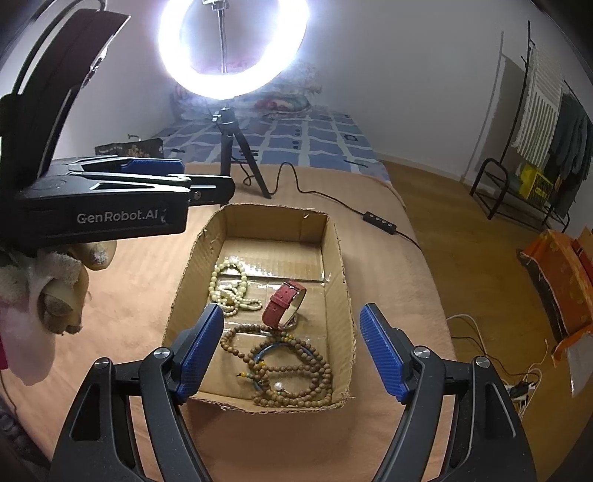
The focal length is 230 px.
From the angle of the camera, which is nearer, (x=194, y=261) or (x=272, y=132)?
(x=194, y=261)

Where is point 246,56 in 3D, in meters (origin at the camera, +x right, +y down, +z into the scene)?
(-0.067, -0.281, 0.247)

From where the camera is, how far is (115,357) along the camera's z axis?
0.199 m

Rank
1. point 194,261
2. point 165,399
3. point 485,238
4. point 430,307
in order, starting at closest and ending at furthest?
point 165,399 → point 194,261 → point 430,307 → point 485,238

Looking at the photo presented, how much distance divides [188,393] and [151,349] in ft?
0.728

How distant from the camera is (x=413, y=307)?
11.64 inches

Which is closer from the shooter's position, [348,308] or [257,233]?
[348,308]

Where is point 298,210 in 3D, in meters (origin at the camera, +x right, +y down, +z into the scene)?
(0.009, -0.053, 0.330)

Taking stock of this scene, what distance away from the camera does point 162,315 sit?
256 mm

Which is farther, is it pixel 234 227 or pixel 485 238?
pixel 485 238

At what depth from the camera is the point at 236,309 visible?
0.268 metres

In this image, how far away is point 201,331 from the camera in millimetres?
86

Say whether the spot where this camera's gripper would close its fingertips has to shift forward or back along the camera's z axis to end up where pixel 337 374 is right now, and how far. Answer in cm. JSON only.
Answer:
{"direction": "forward", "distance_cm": 7.1}

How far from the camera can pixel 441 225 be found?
3.449 feet

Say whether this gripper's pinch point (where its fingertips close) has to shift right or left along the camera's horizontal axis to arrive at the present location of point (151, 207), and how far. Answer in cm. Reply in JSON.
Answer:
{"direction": "left", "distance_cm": 5.7}

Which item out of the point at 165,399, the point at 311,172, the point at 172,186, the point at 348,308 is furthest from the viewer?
the point at 311,172

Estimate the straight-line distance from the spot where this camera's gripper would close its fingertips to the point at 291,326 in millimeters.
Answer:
142

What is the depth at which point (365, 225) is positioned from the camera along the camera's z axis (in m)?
0.423

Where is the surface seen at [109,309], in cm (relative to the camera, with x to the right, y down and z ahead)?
(-26.6, 9.1, 24.5)

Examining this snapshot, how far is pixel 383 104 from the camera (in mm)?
1267

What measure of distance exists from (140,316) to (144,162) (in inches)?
8.41

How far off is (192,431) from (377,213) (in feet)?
1.597

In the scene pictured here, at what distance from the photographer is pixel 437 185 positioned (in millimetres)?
1392

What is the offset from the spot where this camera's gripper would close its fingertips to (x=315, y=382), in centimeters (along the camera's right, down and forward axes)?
(2.3, 10.2, 7.4)

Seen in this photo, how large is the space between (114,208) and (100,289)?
1.043ft

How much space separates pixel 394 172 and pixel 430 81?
773 mm

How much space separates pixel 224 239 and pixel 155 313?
0.518ft
